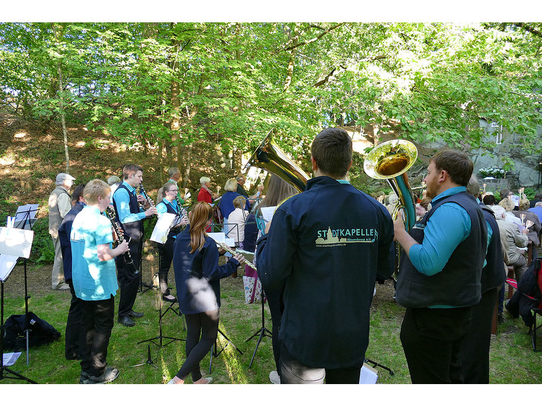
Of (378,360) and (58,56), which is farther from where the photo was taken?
(58,56)

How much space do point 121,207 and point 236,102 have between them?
3.63 metres

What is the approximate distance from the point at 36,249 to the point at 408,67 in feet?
30.4

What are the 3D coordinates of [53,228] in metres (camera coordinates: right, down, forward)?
(-3.89, 0.44, 6.15)

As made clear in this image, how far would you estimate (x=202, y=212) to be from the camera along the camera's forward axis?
311 centimetres

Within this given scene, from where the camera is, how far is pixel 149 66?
23.4 ft

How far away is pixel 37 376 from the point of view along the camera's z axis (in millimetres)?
3574

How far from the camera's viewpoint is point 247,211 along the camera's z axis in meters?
7.00

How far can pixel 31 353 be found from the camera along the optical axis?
4023 mm

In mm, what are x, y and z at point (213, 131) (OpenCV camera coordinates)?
(-1342, -1679, 8078)

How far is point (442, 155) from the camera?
8.05 feet

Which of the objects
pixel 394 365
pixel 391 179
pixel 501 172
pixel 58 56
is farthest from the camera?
pixel 501 172

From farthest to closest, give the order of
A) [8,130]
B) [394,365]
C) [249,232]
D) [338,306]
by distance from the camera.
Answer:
[8,130], [249,232], [394,365], [338,306]

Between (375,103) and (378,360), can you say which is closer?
(378,360)

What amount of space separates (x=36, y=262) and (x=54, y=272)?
2.16 meters

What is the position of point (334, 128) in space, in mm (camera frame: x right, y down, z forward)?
(336, -396, 1832)

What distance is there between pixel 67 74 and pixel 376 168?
9.46m

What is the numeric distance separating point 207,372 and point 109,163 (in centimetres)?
1083

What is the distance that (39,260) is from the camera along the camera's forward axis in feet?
25.8

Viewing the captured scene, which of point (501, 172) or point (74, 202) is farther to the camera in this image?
point (501, 172)

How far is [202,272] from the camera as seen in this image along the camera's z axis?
3.14m

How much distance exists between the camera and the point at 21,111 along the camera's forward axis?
12.6 meters

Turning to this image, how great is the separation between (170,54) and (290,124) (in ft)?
9.83
